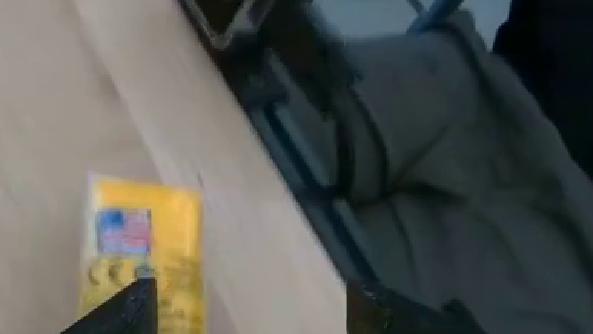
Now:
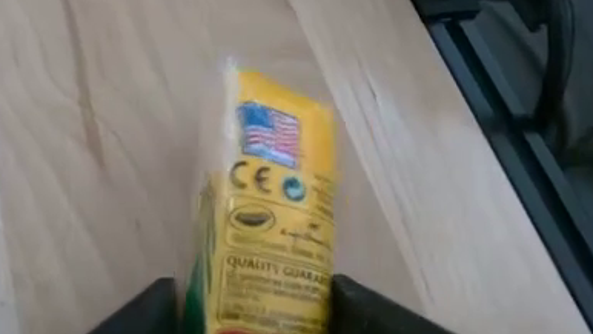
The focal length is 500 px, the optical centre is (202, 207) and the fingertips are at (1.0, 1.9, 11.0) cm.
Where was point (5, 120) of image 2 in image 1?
out of view
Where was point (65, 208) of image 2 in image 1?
out of view
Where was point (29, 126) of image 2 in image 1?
out of view
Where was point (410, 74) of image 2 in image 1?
[234, 156]
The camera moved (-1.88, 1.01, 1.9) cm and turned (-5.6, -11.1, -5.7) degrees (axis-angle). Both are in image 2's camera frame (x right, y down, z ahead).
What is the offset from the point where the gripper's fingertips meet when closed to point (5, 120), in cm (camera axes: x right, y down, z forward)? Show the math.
In image 1: out of view, so can't triangulate
Depth by eye ~ 13.2 cm
Right of the camera = (x - centre x) * depth / focal length = (5 - 202) * 13.2 / 500 = -5.2 cm
Down from the camera = (y - centre y) * depth / focal length = (120 - 207) * 13.2 / 500 = -2.3 cm
From the fingertips = (right, down, depth) - fingertips = (-5.2, -2.3, 13.2) - (1.0, 1.9, 11.0) = (-6.2, -4.2, 2.2) cm
If I closed now, would that point be between the fingertips? no
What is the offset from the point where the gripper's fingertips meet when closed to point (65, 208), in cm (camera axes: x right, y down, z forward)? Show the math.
In image 1: out of view, so can't triangulate
Depth by eye ~ 12.6 cm
Right of the camera = (x - centre x) * depth / focal length = (65 - 202) * 12.6 / 500 = -3.5 cm
Down from the camera = (y - centre y) * depth / focal length = (208 - 207) * 12.6 / 500 = 0.0 cm
From the fingertips = (right, down, depth) - fingertips = (-3.5, 0.0, 12.6) - (1.0, 1.9, 11.0) = (-4.5, -1.9, 1.6) cm
If I closed now, would that point be between the fingertips? no
